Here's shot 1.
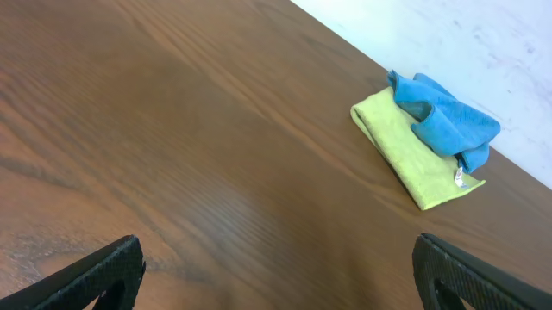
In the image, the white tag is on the right.
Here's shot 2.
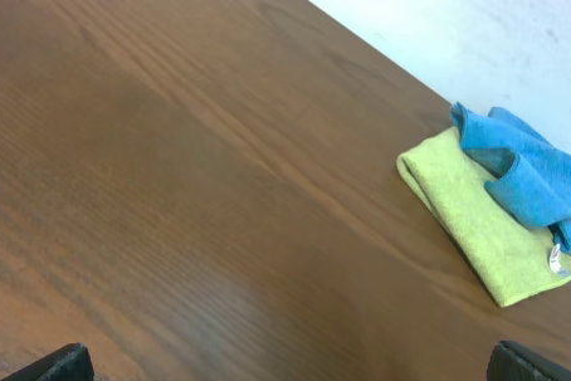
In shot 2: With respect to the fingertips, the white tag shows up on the right side of the frame.
